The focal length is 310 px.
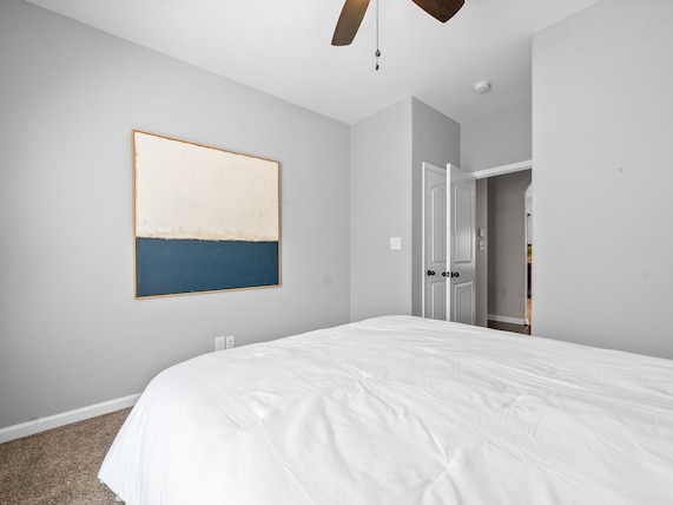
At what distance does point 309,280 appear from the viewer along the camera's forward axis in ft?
10.2

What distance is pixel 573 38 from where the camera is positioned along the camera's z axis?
2.06 meters

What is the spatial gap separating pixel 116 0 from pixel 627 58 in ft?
9.81

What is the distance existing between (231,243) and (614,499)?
2453 mm

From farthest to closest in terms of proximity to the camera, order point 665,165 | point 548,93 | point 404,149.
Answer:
point 404,149, point 548,93, point 665,165

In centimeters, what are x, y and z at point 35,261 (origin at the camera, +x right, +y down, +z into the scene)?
(-175, 5, 171)

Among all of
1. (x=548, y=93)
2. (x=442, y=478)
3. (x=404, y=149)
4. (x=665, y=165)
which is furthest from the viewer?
(x=404, y=149)

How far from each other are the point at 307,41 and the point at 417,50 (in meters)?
0.83

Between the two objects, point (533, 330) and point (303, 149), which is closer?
point (533, 330)

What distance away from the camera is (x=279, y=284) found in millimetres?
2868

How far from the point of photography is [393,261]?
3109 millimetres

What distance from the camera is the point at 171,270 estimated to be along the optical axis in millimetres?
2207

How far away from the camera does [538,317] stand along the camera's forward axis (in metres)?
2.18

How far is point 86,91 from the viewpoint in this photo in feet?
6.17

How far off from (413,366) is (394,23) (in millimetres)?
2124

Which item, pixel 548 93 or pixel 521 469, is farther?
pixel 548 93

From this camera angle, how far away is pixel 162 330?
218 cm

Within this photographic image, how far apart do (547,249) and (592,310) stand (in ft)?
1.44

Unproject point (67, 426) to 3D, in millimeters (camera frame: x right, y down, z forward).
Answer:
(-1627, 1050, 1784)

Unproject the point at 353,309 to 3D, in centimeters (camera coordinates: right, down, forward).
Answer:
(17, 64, 347)

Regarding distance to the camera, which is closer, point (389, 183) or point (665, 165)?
point (665, 165)

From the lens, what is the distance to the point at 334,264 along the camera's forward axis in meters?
3.34

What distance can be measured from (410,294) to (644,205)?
1653mm
